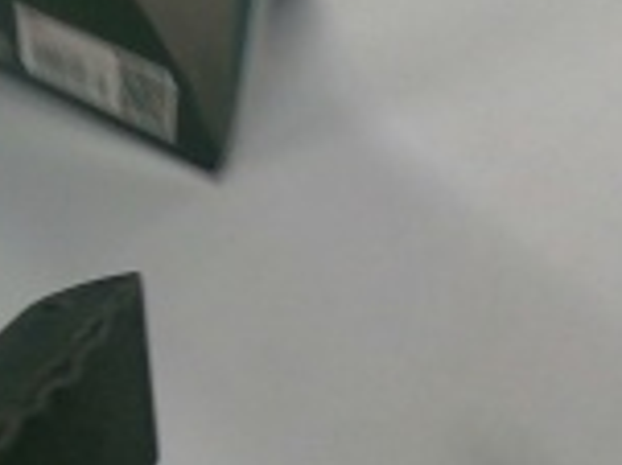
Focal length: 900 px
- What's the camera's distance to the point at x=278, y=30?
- It's roughly 8.3 in from the lens.
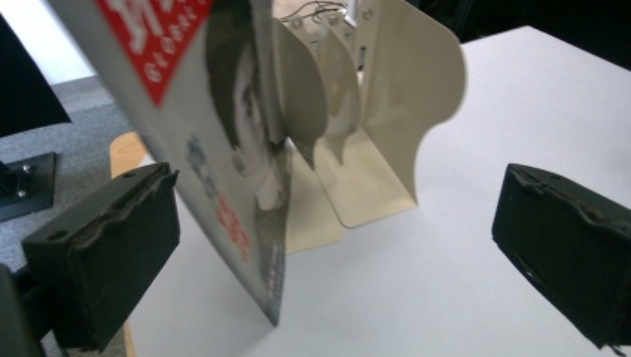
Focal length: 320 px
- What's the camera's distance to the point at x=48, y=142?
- It's roughly 54.3 in from the lens.
